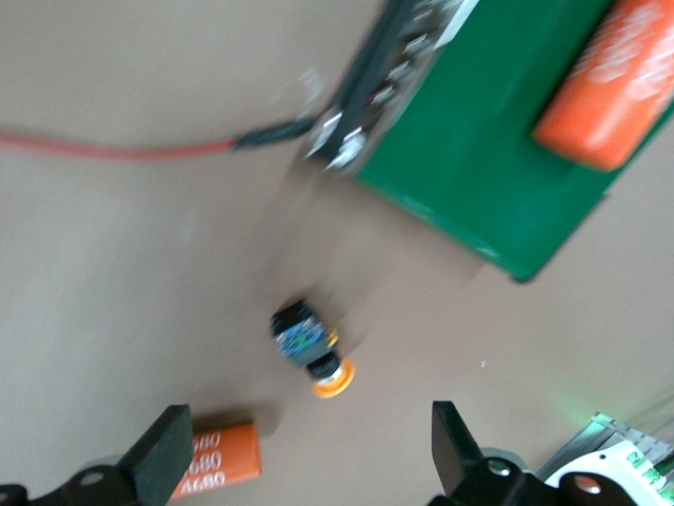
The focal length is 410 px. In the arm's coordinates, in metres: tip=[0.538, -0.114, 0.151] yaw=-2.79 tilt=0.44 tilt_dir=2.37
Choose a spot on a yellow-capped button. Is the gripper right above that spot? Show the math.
Yellow-capped button: at (309, 345)
Going straight down, the gripper lands at: (281, 243)
Gap right in the picture ≈ 0.012 m
Gap up in the picture ≈ -0.075 m
Picture right, in the arm's axes = (cos(yaw), sin(yaw)) = (cos(-2.79), sin(-2.79)) = (-0.939, -0.344)
Picture up, in the arm's axes = (-sin(yaw), cos(yaw)) = (0.344, -0.939)
Move = gap right × picture right + gap up × picture up = 0.012 × (-0.939, -0.344) + (-0.075) × (0.344, -0.939) = (-0.037, 0.066) m
Target = tip + move = (0.538, -0.114) + (-0.037, 0.066) = (0.501, -0.048) m
Length of the move = √((-0.037)² + 0.066²) = 0.076 m
Lined up (within 0.02 m)? 0.076 ≥ 0.02, so no
